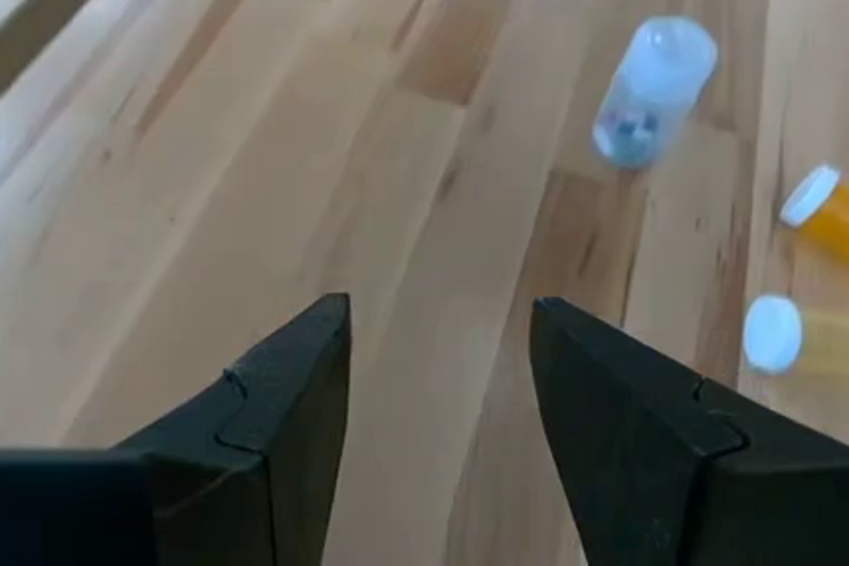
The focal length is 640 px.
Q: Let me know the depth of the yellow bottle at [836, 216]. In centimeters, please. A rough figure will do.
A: It's 26 cm away.
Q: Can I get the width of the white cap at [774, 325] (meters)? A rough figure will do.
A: Looks like 0.02 m.
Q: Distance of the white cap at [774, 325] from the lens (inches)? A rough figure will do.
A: Somewhere near 9 in.
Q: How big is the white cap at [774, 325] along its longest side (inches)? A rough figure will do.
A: Around 1 in long.
